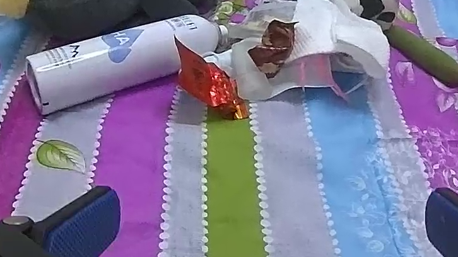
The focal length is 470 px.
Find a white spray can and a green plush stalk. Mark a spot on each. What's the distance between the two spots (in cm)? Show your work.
White spray can: pixel (121, 65), depth ≈ 44.8 cm
Green plush stalk: pixel (421, 53), depth ≈ 59.5 cm
Gap across the image ≈ 34.2 cm
Depth gap = 59.5 - 44.8 = 14.7 cm
Distance = sqrt(gap across the image^2 + depth gap^2) = sqrt(34.2^2 + 14.7^2) = 37.2 cm
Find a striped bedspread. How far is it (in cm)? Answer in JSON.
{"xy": [225, 191], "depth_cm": 39.1}
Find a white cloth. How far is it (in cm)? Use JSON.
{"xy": [339, 31], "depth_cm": 49.7}
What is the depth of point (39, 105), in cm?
41.1
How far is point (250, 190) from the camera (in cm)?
39.5
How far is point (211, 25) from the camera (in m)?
0.53
